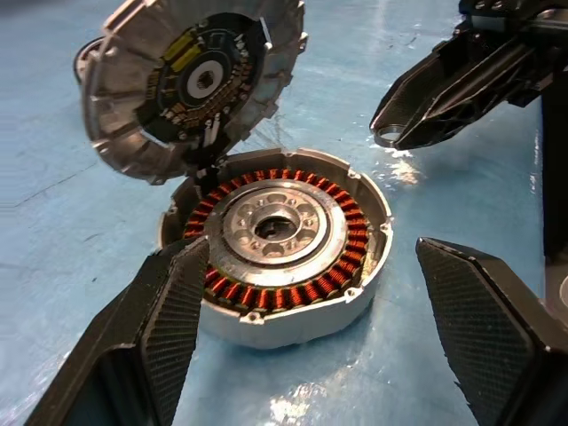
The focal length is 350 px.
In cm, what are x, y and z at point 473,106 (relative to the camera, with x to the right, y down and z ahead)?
(8.3, -4.8, 15.2)

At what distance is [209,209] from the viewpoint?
15.6 cm

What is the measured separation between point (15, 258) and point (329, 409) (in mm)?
176

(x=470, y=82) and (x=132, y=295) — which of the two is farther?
(x=470, y=82)

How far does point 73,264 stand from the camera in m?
0.181

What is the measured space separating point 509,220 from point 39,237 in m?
0.266

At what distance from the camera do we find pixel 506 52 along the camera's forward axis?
0.153m

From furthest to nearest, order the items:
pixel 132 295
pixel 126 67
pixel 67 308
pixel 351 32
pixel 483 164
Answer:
pixel 351 32, pixel 483 164, pixel 67 308, pixel 126 67, pixel 132 295

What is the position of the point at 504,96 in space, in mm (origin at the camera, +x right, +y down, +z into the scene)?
(102, -56, 161)

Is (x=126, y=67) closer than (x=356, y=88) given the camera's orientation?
Yes

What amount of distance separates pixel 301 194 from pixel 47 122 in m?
0.245

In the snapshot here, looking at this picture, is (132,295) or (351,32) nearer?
(132,295)

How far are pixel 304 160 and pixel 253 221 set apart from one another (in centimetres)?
4.3

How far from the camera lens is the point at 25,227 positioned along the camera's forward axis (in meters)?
0.200

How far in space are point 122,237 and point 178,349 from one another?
5.24 inches

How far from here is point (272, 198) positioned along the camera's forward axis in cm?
15.7

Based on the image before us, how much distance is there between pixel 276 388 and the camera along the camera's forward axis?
0.455ft

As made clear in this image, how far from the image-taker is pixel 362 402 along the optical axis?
13.5cm

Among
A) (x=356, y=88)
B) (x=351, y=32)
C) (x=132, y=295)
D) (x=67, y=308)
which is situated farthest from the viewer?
(x=351, y=32)

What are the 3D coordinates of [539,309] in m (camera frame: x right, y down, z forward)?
(0.047, 0.017, 0.065)

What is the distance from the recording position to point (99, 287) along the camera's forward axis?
0.561 ft

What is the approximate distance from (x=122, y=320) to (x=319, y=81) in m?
0.295

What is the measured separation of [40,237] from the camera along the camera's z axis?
19.4cm
